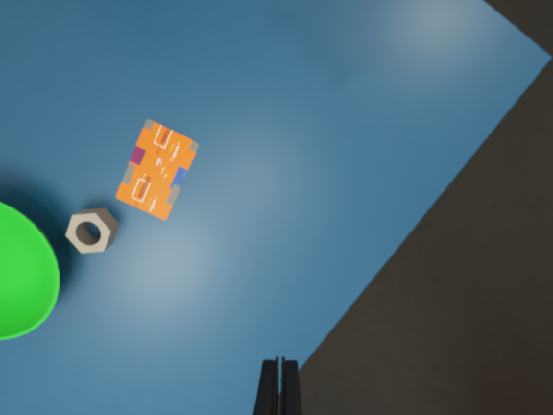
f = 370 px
**Question:** From this vantage point, how far off is the nut near (85, 237) (centimetres)?
**Answer:** The depth is 37.7 cm.

**Question:** how far is the bowl near (12, 272) from the nut near (85, 237) in real life
Report lengths in centimetres.
**Answer:** 9.4 cm

**Question:** Camera-to-spot at pixel (307, 212) range (centimetres)?
**Answer:** It's 37.5 cm away.

**Question:** For this image, determine the depth of the bowl near (12, 272). Report lengths in centimetres.
**Answer:** 39.5 cm or so.

**Question:** Please report the distance between the lens and the card near (156, 169). Report lengths in centimetres.
**Answer:** About 36.6 cm from the camera.

**Question:** How far do you reckon the spot at pixel (341, 407) is from the card near (156, 169) (centimetres)?
**Answer:** Roughly 120.1 cm in a straight line.

**Question:** Distance from camera: which is greater, the spot at pixel (157, 389) or the spot at pixel (341, 407)?
**Answer:** My answer is the spot at pixel (341, 407).

